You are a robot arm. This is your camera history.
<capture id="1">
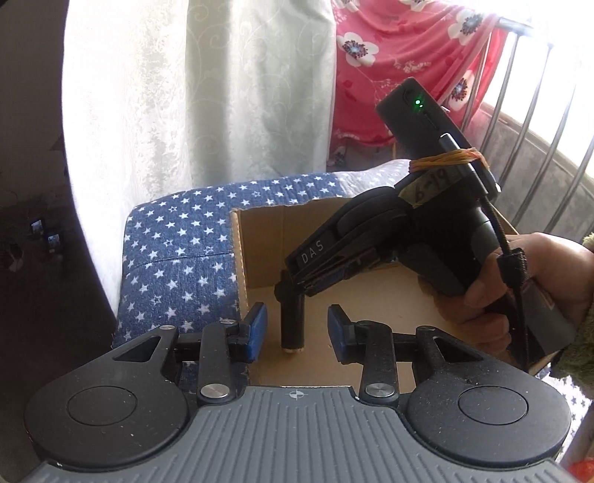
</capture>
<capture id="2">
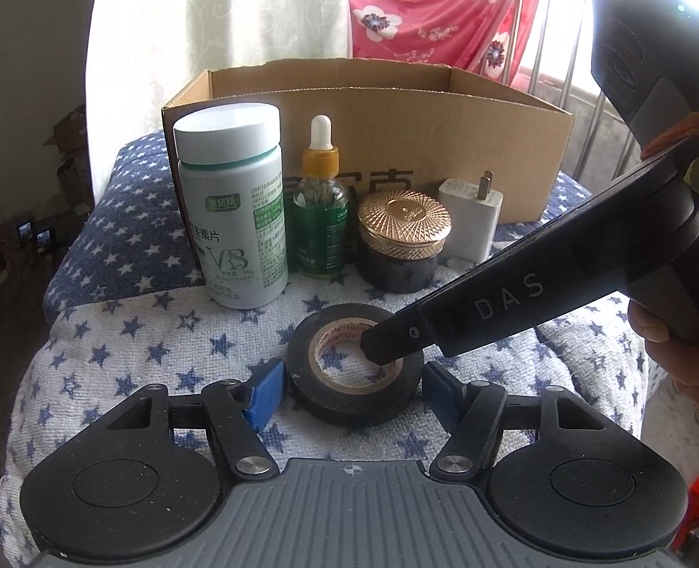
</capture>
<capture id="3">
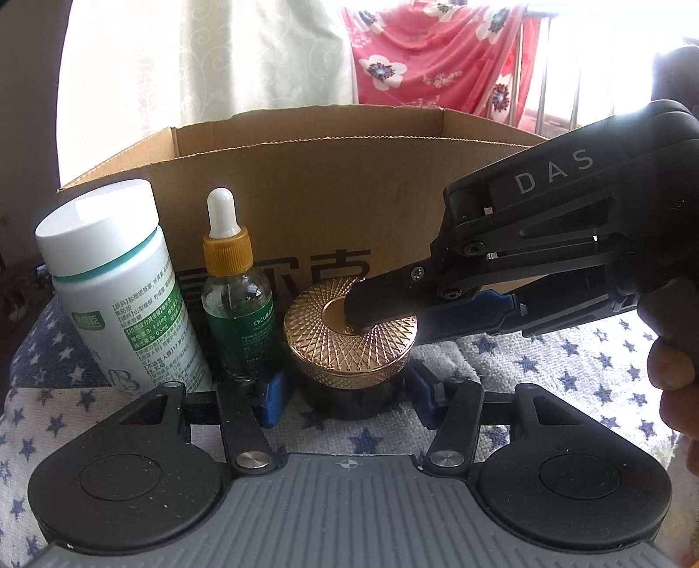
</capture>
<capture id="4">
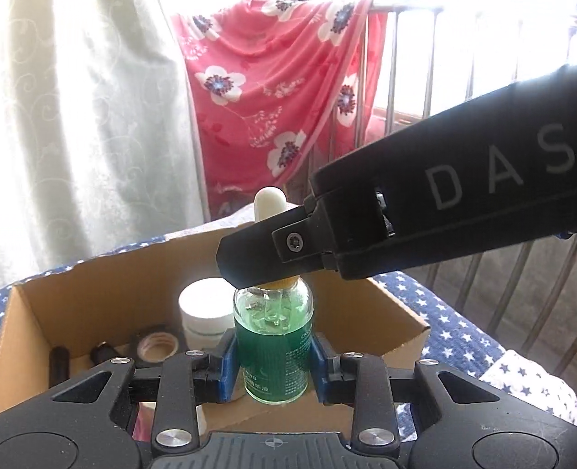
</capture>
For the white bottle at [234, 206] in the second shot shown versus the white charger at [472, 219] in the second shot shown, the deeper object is the white charger.
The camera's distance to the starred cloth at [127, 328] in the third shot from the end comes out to 173 mm.
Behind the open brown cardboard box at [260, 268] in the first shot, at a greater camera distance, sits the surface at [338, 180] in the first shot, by 202 mm.
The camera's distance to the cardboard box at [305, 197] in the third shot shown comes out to 139 mm.
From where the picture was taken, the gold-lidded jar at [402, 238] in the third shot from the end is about 184 mm away.
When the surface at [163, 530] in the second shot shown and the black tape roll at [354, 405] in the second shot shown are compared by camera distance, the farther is the black tape roll at [354, 405] in the second shot shown.
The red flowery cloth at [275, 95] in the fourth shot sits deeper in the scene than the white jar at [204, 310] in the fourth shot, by 1066 mm.
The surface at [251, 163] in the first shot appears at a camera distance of 1052 mm.
